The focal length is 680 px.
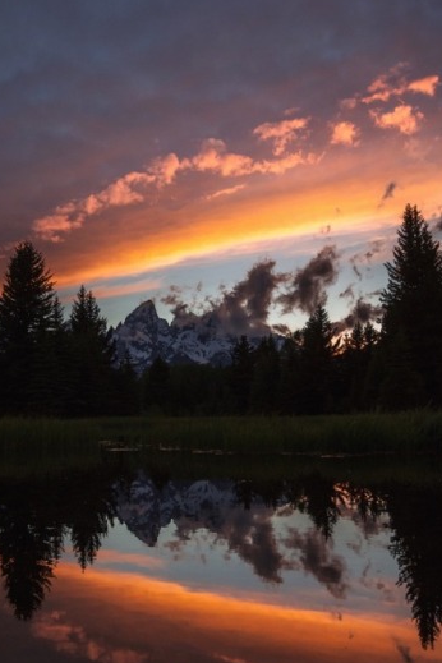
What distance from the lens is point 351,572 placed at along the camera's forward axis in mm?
6113

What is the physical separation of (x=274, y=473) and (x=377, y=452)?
7947 mm

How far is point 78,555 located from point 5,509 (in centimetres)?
368

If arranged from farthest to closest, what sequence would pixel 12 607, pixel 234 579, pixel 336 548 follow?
pixel 336 548, pixel 234 579, pixel 12 607

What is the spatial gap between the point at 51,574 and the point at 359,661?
10.4 ft

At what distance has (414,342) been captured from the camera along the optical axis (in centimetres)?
5756

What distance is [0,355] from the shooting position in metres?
50.1

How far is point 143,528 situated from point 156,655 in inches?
200

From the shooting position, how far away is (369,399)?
2117 inches

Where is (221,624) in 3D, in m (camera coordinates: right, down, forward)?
(0.01, 2.00, 4.54)

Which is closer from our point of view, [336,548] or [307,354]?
[336,548]

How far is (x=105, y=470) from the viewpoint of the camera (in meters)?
17.0

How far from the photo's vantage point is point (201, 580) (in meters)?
5.81

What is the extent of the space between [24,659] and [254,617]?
64.6 inches

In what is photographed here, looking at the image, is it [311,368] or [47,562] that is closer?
[47,562]

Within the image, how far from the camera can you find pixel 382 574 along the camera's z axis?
6.01m

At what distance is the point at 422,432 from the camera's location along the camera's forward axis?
22636 mm

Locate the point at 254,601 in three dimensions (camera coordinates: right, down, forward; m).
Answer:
(0.26, 2.08, 5.13)

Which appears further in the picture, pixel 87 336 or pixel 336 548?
pixel 87 336

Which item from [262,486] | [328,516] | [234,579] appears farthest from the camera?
[262,486]

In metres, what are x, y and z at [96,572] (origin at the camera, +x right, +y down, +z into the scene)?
(-1.15, 2.22, 6.13)

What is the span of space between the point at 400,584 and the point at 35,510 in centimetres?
589

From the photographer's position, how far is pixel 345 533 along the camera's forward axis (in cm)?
819
